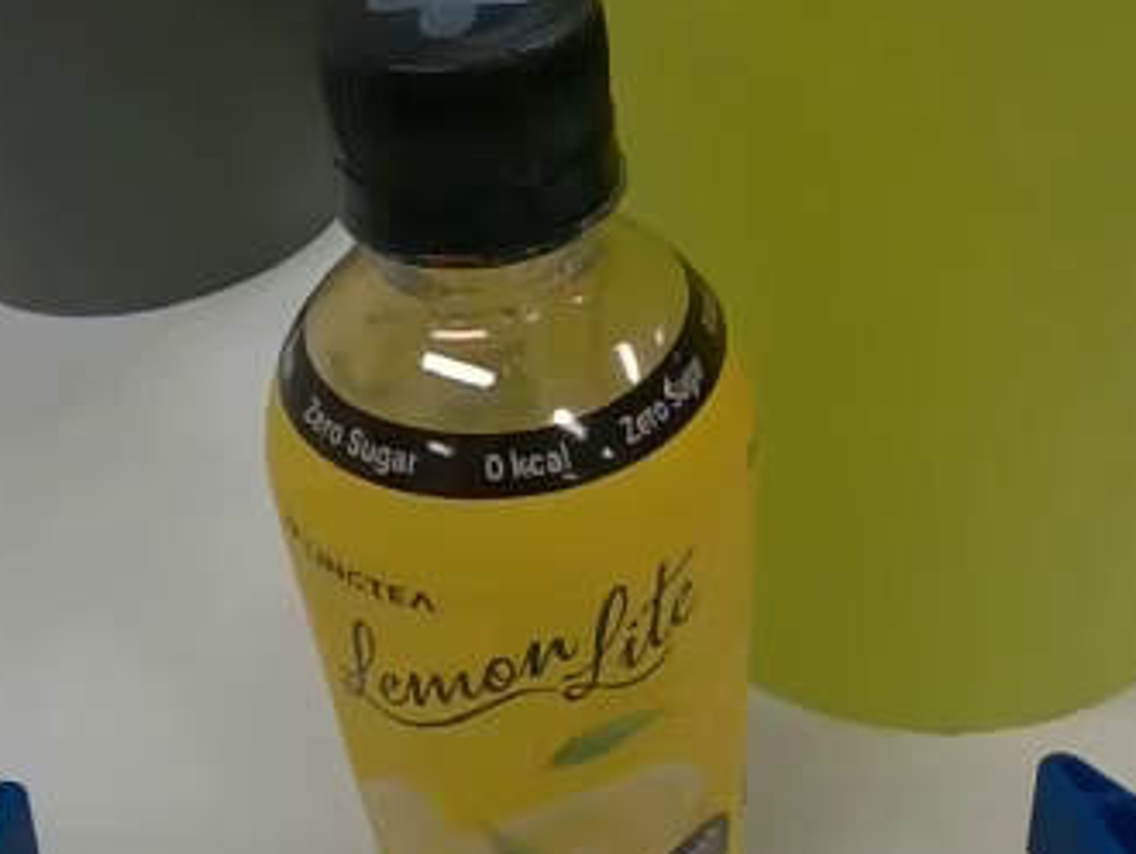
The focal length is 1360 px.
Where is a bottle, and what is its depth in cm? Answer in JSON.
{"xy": [511, 487], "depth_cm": 14.7}
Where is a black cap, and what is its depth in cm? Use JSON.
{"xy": [469, 105], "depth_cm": 13.1}
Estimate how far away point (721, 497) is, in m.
0.160
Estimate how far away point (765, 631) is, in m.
0.307
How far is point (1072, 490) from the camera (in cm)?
25.0
